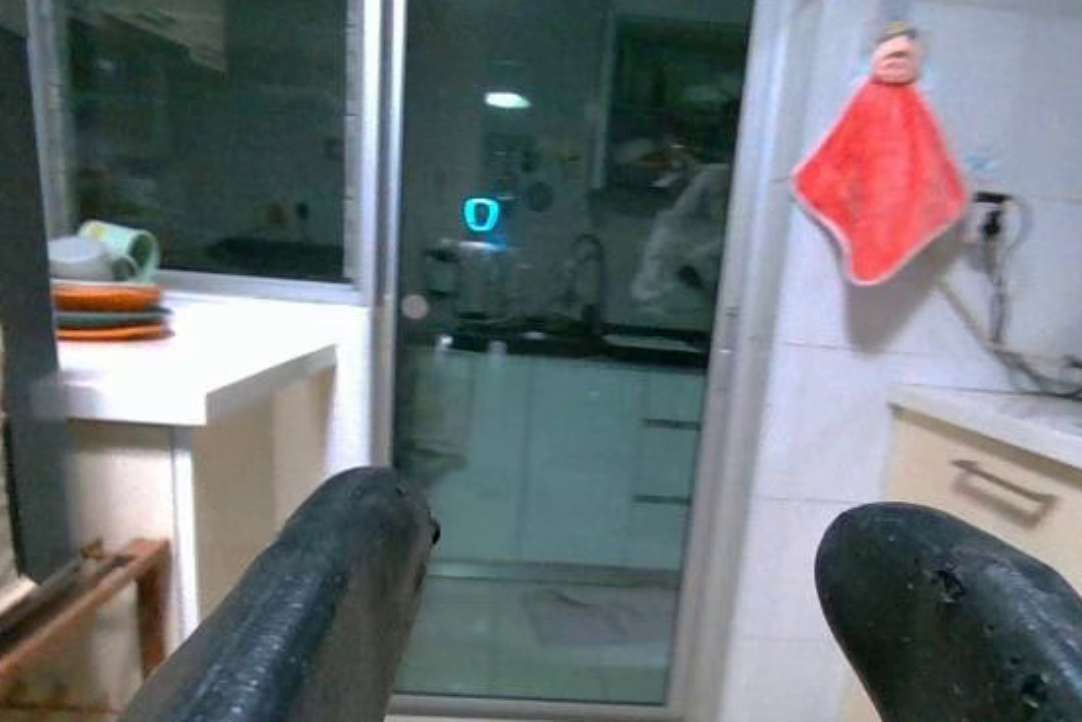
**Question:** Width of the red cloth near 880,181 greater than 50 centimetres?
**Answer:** no

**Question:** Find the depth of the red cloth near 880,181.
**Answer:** 1142 millimetres

